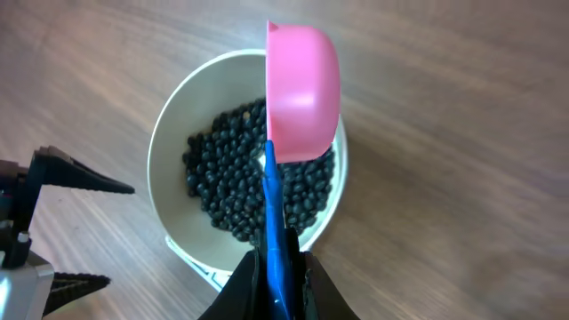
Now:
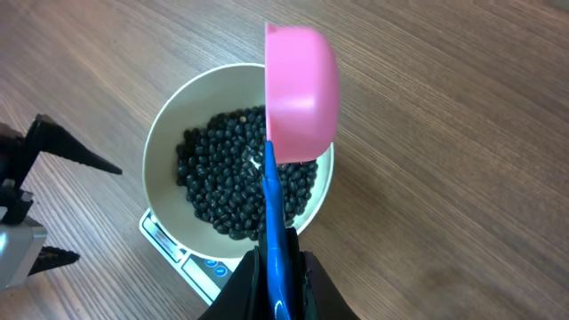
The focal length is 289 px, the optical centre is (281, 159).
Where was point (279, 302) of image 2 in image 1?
moved
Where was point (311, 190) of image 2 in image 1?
[331, 181]
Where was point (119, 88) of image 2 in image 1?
[129, 105]
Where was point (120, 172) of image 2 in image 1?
[133, 191]
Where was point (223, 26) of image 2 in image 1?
[218, 20]
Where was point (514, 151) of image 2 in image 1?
out of view
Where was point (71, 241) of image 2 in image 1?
[109, 261]
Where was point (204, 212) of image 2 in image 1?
[221, 221]
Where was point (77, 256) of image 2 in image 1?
[108, 280]
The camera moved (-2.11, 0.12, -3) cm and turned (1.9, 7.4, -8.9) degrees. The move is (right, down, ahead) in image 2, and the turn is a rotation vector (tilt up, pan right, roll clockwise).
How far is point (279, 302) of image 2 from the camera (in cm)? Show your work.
Same point in image 1: it moved, so can't triangulate
Depth ~ 7.1 cm
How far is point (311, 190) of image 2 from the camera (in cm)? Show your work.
Same point in image 1: (331, 181)
Lens distortion: small
With the camera's turn undone = (331, 181) rotated by (-1.9, -7.4, 8.9) degrees = (289, 195)
Parallax in x = 289 - 311 = -22 px
Pixels from centre = 289 - 281 = 8 px
Depth = (focal length * move right - pixels from centre * move ahead) / parallax = (289 * (-2.11) - 8 * (-3)) / (-22) = (-609.79 - (-24)) / (-22) = -585.79 / (-22) = 26.6 cm
